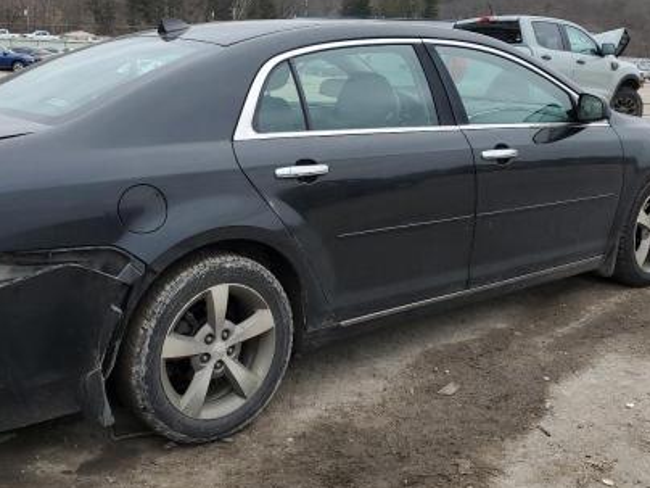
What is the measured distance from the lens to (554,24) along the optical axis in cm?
1336

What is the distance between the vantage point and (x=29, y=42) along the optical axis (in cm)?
6598

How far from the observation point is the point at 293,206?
324 centimetres

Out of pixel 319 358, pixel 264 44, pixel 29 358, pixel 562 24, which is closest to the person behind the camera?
pixel 29 358

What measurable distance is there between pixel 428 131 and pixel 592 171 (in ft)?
4.02

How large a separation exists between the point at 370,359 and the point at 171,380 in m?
1.20

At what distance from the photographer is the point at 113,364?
2925mm

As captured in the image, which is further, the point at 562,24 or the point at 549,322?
the point at 562,24

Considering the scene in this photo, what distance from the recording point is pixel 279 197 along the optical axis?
3197mm

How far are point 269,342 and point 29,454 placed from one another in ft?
3.24

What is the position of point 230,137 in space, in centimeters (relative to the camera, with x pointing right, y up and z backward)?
(-36, 40, -313)

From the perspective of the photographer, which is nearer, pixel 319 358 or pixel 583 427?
pixel 583 427

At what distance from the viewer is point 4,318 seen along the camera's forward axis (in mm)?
2576

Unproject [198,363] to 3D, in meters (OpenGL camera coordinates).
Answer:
(-0.47, -0.44, -3.09)

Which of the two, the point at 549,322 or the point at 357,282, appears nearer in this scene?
the point at 357,282

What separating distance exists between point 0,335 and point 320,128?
150 cm

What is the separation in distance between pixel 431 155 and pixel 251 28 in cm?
97

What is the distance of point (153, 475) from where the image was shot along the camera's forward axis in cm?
295

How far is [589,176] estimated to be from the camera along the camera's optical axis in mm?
4512

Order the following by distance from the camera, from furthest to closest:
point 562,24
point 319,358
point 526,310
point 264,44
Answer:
point 562,24 > point 526,310 > point 319,358 > point 264,44

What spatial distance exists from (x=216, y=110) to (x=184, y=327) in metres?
0.83

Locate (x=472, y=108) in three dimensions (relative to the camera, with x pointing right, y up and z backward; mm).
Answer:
(693, 639, -3994)

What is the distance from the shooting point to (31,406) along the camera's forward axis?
2.73m
